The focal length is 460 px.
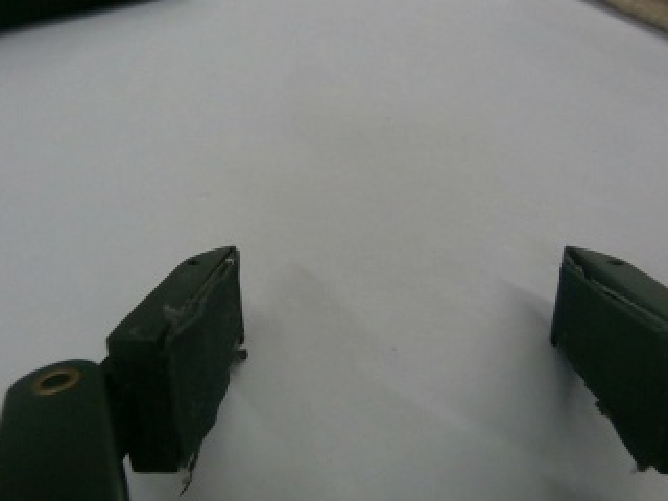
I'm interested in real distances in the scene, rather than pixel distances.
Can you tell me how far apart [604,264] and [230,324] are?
70 mm

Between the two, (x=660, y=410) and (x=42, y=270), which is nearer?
(x=660, y=410)

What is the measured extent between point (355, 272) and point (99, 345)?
0.063 meters

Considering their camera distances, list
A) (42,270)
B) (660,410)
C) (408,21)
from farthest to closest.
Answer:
(408,21) → (42,270) → (660,410)

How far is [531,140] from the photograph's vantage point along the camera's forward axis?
13.4 cm

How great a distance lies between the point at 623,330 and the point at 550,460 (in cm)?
4.1

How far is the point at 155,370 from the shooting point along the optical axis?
62 mm

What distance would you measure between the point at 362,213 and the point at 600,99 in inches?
3.50

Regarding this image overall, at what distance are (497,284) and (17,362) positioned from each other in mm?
115

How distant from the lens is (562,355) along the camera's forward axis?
10.3 centimetres

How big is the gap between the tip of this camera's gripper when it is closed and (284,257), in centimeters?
2.9

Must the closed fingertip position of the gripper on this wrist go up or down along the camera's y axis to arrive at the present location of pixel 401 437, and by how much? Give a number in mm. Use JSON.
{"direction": "down", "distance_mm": 34}

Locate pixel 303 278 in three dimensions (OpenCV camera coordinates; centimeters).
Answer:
(-0.7, 0.7, 11.5)

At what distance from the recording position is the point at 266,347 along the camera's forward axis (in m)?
0.107

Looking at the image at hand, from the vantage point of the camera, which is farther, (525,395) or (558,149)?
(558,149)

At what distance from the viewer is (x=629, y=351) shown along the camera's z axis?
2.60 inches

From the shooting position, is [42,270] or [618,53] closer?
[42,270]

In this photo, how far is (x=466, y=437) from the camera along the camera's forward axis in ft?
0.314

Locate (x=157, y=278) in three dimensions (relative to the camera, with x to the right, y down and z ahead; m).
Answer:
(-0.044, 0.007, 0.116)

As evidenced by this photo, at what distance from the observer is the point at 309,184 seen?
129mm

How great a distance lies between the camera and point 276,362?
0.105 metres

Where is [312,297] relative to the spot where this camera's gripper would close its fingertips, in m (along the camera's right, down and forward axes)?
(-0.021, 0.005, 0.001)

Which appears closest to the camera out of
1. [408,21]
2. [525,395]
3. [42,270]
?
[525,395]

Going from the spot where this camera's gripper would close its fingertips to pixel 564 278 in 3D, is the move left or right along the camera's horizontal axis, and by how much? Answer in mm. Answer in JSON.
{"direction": "right", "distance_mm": 29}

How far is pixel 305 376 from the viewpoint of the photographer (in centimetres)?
10.4

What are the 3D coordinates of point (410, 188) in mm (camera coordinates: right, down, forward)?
(22, -17, 127)

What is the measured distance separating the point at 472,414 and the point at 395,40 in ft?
0.413
